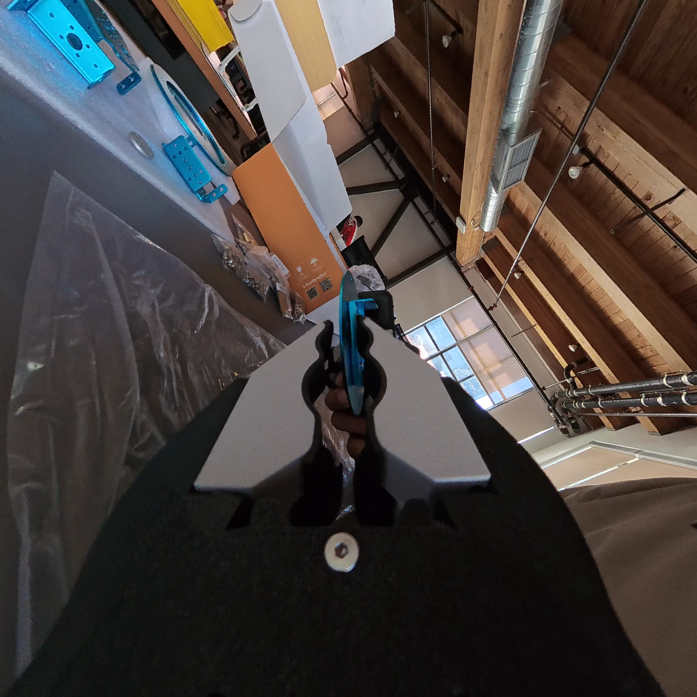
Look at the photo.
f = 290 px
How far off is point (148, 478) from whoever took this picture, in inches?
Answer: 2.6 inches.
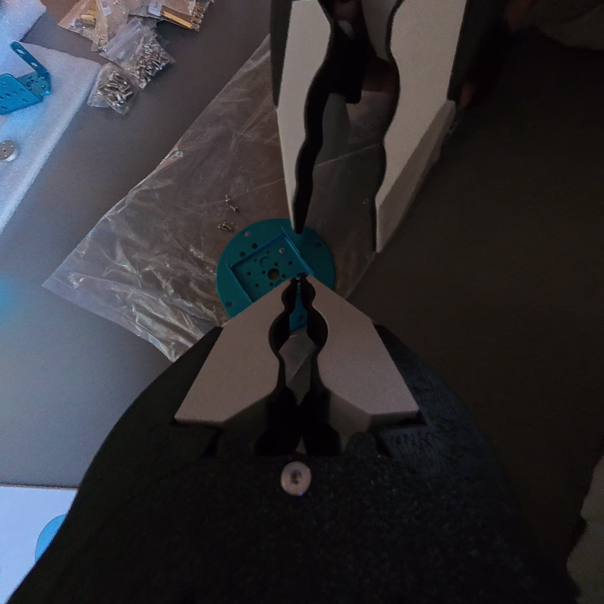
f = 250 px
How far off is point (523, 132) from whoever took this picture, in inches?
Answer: 6.7 inches.
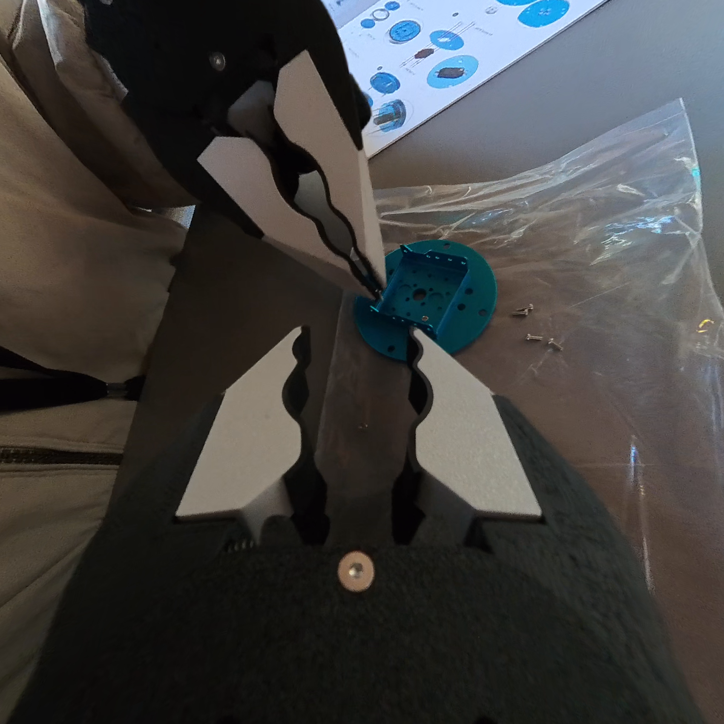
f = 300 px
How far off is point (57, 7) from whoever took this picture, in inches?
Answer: 6.3 inches.
